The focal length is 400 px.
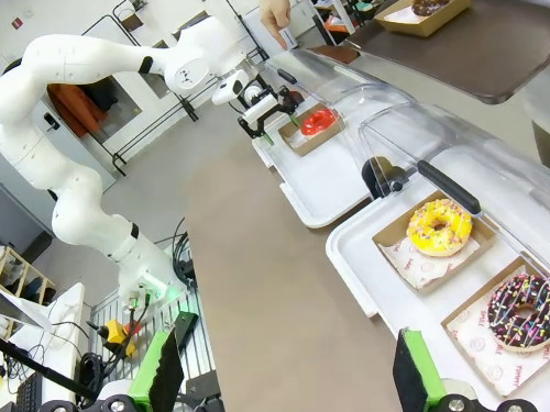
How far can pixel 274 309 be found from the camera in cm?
64.0

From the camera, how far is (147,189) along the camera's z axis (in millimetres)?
3437

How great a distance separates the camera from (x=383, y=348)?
49.1cm

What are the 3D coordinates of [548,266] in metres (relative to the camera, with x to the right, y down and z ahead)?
(0.349, 0.073, 0.419)

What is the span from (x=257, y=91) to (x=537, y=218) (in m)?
0.588

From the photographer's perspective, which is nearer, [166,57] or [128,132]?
[166,57]

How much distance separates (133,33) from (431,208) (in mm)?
4023

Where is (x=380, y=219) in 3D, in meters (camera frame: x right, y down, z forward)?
(0.169, 0.020, 0.624)

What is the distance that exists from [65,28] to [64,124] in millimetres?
1042

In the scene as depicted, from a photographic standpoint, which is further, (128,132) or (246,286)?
(128,132)

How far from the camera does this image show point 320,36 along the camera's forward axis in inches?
160.59

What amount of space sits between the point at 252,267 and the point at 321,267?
0.154 metres

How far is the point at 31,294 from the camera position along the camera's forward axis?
2.981 meters

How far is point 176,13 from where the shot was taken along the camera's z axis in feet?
12.342

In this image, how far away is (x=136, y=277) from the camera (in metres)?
1.007

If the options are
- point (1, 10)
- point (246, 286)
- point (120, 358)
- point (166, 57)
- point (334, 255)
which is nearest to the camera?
point (334, 255)

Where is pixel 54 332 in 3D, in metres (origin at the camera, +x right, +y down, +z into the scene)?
(-0.650, 0.369, 1.007)

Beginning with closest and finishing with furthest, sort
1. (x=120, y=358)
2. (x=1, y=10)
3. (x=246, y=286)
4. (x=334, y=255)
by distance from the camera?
(x=334, y=255) < (x=246, y=286) < (x=120, y=358) < (x=1, y=10)

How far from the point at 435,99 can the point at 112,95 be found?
3.239m

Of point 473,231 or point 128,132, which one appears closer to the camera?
point 473,231

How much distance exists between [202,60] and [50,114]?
353.8 centimetres

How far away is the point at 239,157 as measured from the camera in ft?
3.512

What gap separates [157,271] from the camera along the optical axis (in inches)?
40.62
